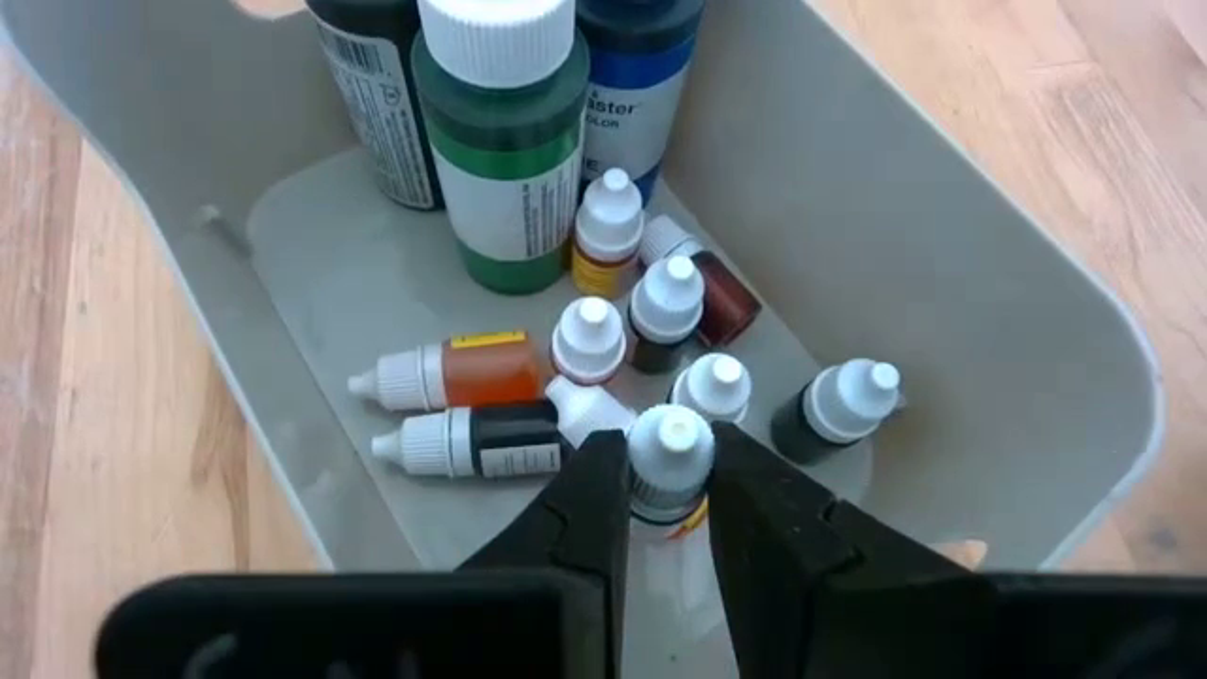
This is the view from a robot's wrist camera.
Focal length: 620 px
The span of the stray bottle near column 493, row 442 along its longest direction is 4.9 centimetres.
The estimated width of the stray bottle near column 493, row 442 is 1.6 centimetres.
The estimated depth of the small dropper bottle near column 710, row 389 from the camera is 13.5 centimetres.
